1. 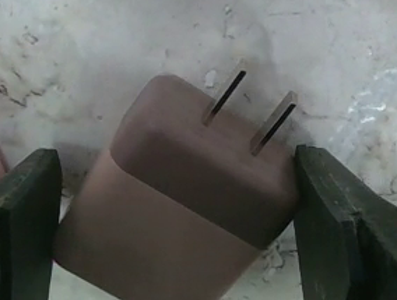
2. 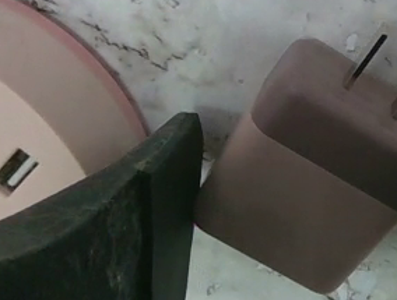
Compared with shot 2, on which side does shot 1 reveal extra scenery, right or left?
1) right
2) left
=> 1
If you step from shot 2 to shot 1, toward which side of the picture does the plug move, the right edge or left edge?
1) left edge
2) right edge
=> 1
